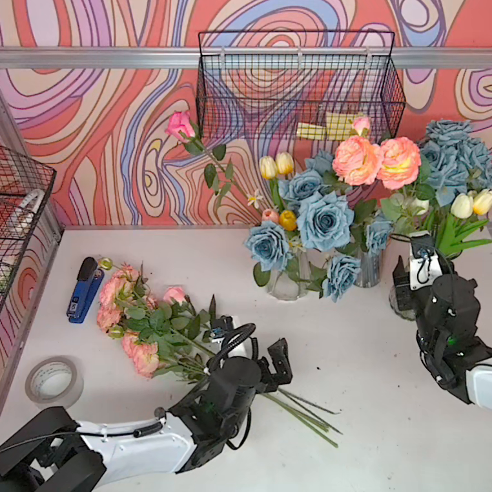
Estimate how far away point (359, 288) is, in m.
1.113
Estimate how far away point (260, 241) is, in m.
0.791
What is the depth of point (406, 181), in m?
0.719
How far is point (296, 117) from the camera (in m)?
1.044
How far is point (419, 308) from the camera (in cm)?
74.7
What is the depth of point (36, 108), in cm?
100.0
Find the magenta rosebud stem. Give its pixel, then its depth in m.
(180, 123), 0.834 m
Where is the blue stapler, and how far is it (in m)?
(90, 276), 1.082 m
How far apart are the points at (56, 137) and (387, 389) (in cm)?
89.7
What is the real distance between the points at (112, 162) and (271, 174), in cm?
42.7
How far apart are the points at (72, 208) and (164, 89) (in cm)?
42.6
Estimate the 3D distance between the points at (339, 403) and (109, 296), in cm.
50.1
